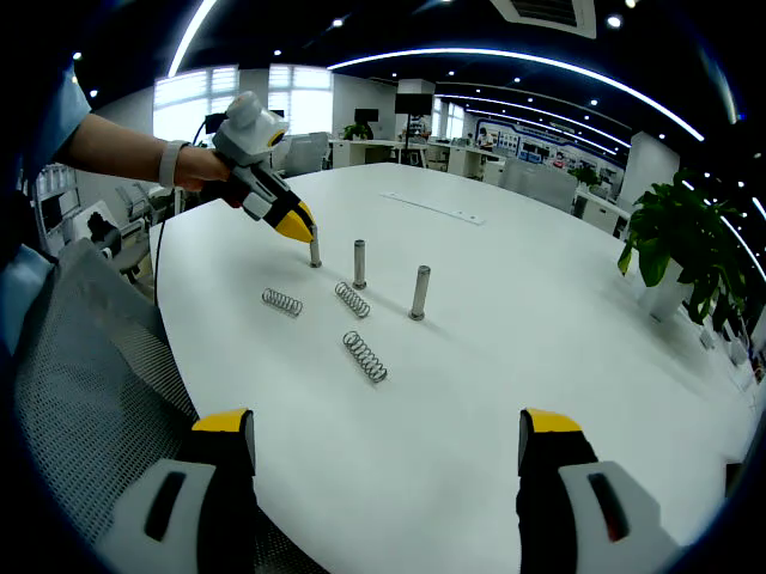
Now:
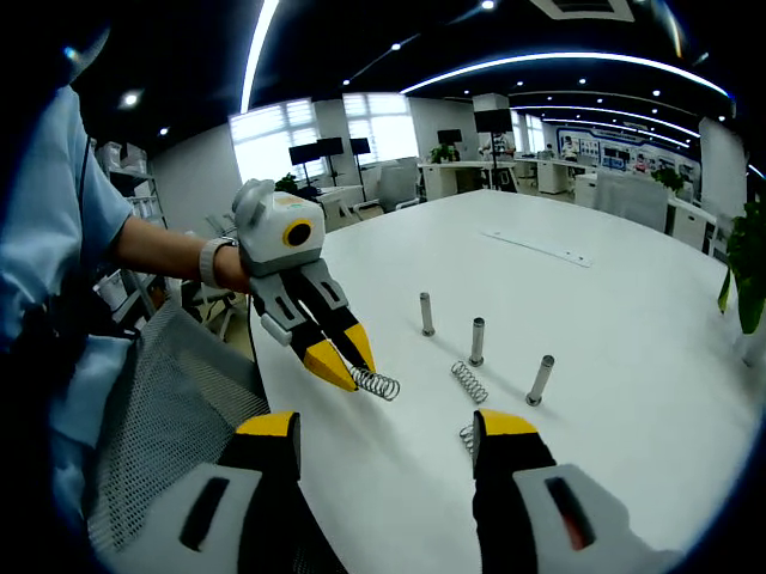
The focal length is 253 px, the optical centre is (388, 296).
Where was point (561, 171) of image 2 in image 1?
[474, 159]
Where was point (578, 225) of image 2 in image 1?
[476, 195]
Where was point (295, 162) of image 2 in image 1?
[208, 130]
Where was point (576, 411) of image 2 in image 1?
[463, 328]
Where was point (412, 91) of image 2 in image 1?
[339, 68]
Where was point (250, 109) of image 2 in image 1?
[178, 73]
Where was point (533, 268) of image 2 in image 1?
[423, 221]
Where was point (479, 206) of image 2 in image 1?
[382, 174]
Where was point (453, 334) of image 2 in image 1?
[339, 267]
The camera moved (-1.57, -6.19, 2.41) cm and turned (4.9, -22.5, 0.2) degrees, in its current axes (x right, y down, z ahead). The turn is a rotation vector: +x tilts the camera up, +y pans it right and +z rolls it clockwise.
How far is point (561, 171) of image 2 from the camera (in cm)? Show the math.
Same point in image 1: (474, 159)
Lens distortion: too large to triangulate
Depth by eye ≈ 390.4 cm
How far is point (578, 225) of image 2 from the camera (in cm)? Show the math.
Same point in image 1: (476, 195)
Lens distortion: too large to triangulate
Depth by eye ≈ 59.8 cm
